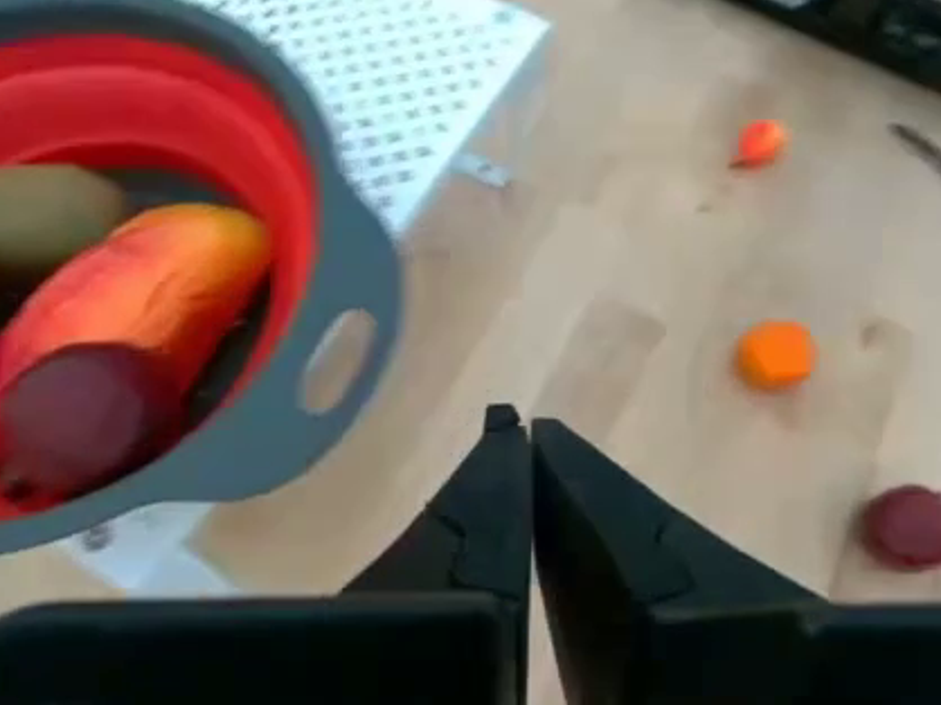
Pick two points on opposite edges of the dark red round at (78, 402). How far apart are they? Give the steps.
True size ≈ 3.7 cm
Edge pixels: (54, 352), (116, 477)
Size in the image = √((116 - 54)² + (477 - 352)²) = 140 px
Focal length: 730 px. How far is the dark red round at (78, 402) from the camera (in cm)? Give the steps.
Depth = focal length · true size / size in the image = 730 · 3.7 / 140 = 19.3 cm
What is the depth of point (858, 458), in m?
0.42
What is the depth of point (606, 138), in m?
0.51
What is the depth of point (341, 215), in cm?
22.5
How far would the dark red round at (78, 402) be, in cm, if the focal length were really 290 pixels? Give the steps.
Depth = focal length · true size / size in the image = 290 · 3.7 / 140 = 7.7 cm
